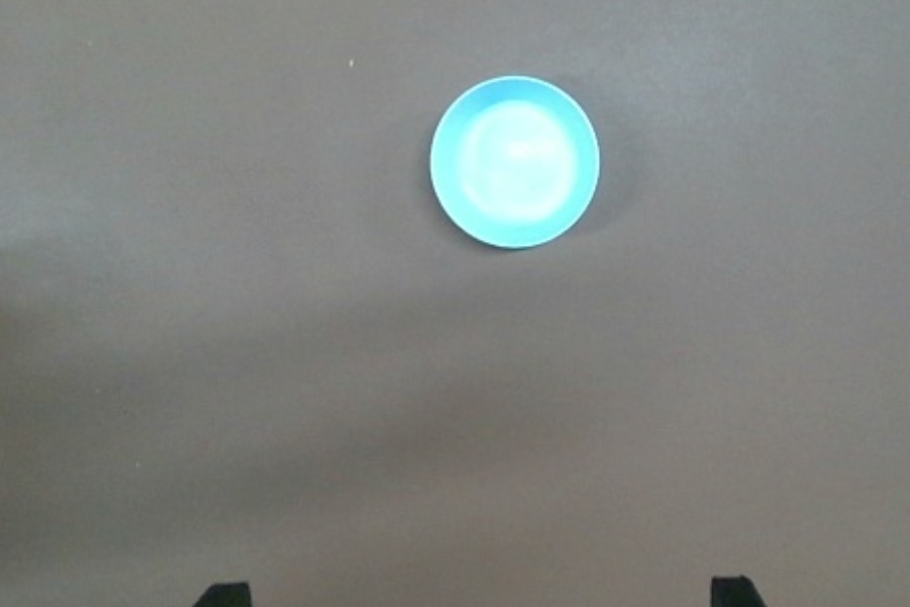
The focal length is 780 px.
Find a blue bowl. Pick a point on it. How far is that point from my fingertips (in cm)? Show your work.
Where the fingertips would meet: at (483, 591), depth ~ 16.4 cm
Blue bowl: at (514, 147), depth ~ 58.6 cm
Forward = object depth - fingertip depth = 58.6 - 16.4 = 42.2 cm
Right of the fingertips ~ -0.4 cm
Down from the fingertips ~ -18.2 cm
Straight-line distance = sqrt(forward**2 + right**2 + down**2) = sqrt(42.2**2 + (-0.4)**2 + (-18.2)**2) = 46.0 cm
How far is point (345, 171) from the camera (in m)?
0.600
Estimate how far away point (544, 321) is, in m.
0.615
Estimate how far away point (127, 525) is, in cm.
64.9
